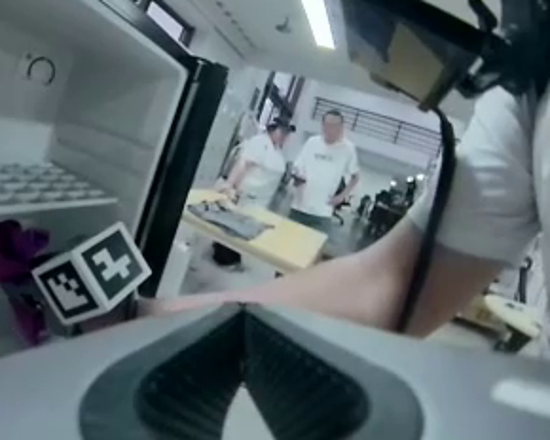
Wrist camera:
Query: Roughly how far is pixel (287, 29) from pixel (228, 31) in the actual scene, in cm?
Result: Approximately 122.4 centimetres
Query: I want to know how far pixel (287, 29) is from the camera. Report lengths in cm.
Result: Approximately 228.9 centimetres
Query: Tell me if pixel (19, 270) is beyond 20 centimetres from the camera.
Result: Yes
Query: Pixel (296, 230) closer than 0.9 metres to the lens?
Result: No
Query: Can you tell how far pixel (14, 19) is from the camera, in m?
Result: Approximately 0.179 metres
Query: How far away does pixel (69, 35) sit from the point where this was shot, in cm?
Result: Approximately 20.6 centimetres
